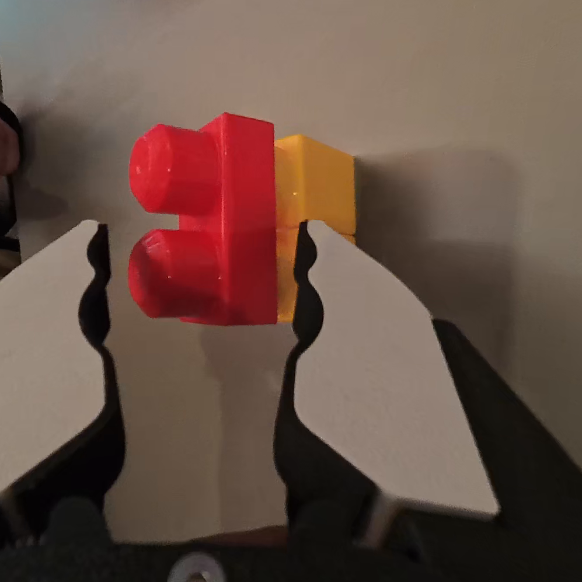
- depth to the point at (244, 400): 22 centimeters
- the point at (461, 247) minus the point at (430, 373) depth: 8 centimeters
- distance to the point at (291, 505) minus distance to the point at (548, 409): 5 centimeters
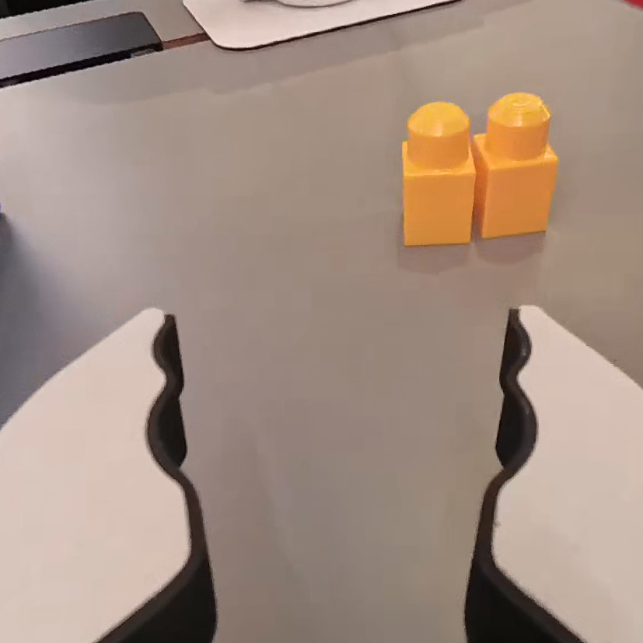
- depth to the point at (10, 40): 58 centimeters
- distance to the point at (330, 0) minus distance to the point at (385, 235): 24 centimeters
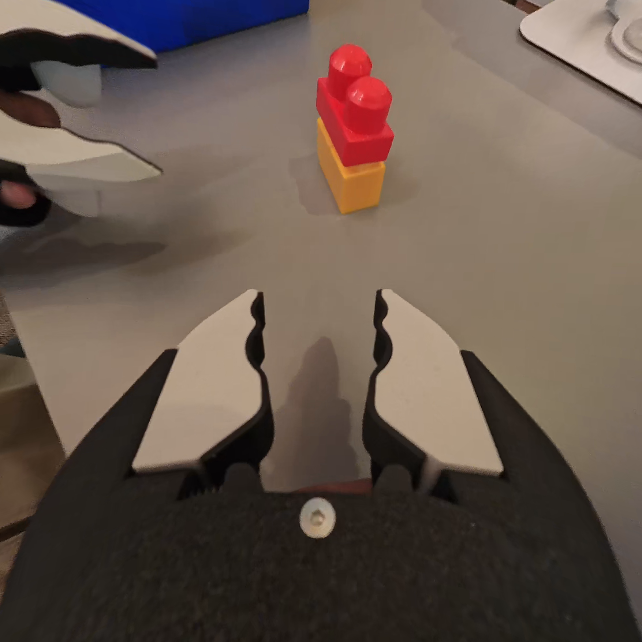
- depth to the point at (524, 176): 25 centimeters
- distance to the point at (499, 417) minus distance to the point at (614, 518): -9 centimeters
